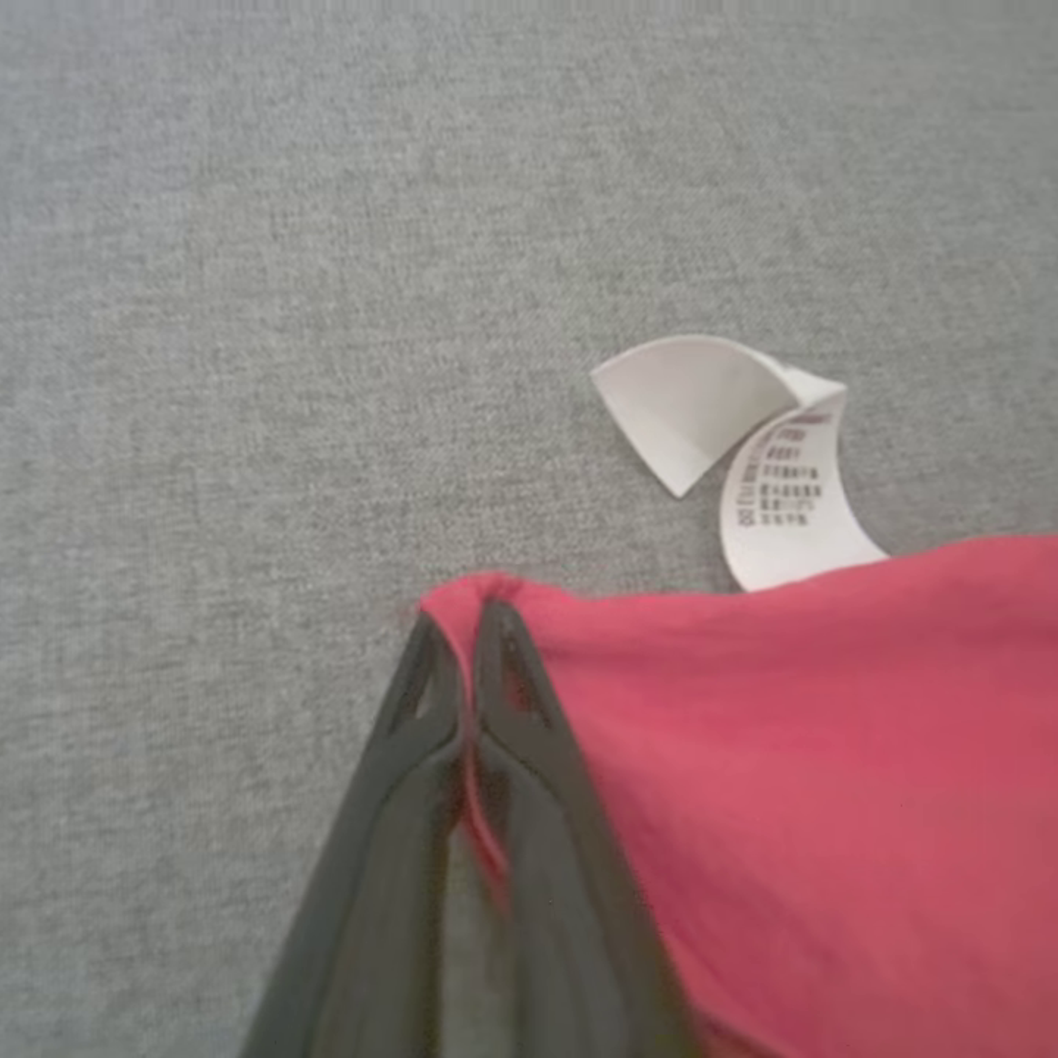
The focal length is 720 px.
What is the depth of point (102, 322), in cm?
11.6
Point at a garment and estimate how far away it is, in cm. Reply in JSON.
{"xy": [999, 769], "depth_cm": 9.8}
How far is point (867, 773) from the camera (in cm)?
9.6
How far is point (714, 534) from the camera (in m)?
0.111
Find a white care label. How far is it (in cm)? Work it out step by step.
Pixel: (698, 394)
Endpoints: (708, 337), (769, 585)
Apparent size = sqrt((769 - 708)^2 + (585 - 337)^2) = 255 px
Physical size ≈ 3.8 cm
Distance from the camera = focal length * physical size / apparent size = 720 * 3.8 / 255 = 10.7 cm
